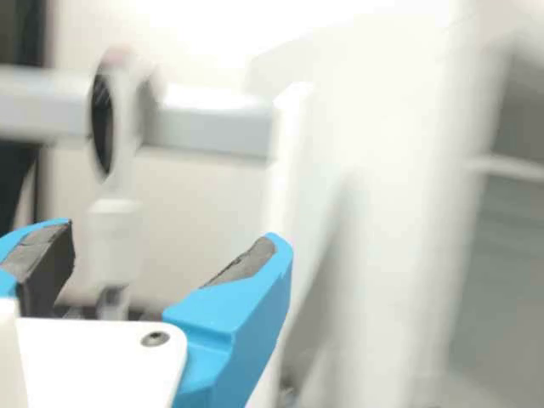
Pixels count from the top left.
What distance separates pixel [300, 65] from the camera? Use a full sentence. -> Seen from the camera, pixel [300, 65] lies at a depth of 40.3 centimetres.
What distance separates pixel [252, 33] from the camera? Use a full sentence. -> Seen from the camera, pixel [252, 33] lies at a depth of 101.4 centimetres.
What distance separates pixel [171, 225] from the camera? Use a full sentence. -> Seen from the camera, pixel [171, 225] lies at a depth of 110.7 centimetres.
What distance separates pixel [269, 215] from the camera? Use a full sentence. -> Seen from the camera, pixel [269, 215] lies at a depth of 27.8 centimetres.
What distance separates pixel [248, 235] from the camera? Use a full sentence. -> Seen from the camera, pixel [248, 235] lies at a depth of 49.0 centimetres.
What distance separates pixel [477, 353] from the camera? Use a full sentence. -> Seen from the camera, pixel [477, 353] lies at a depth of 49.5 centimetres.
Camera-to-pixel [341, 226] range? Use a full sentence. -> From the lens, pixel [341, 226] is about 32.9 centimetres away.
